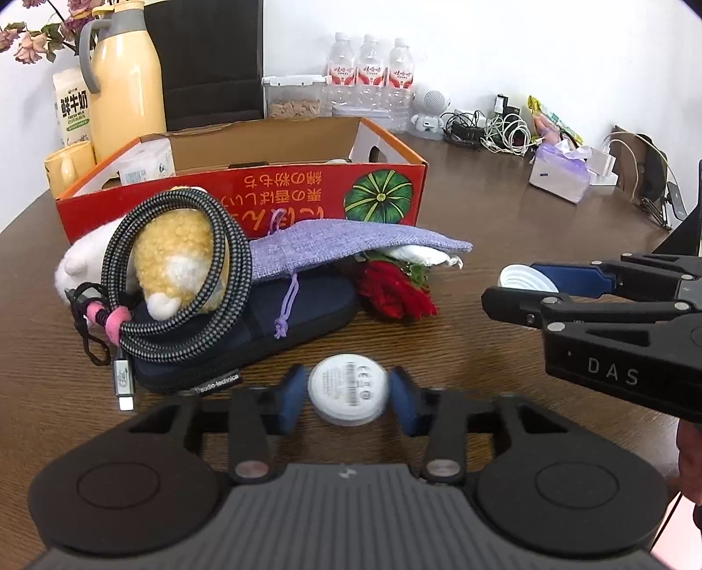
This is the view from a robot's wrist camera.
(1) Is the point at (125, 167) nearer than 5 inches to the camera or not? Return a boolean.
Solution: False
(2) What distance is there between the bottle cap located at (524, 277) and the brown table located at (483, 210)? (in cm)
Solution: Best guess: 22.2 centimeters.
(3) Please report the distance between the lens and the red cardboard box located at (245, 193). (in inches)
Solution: 9.3 inches or so.
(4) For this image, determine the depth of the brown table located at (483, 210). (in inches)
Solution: 14.4 inches or so.
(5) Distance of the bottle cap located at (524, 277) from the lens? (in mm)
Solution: Roughly 173 millimeters.
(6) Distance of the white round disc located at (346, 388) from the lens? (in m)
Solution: Looks like 0.140 meters.
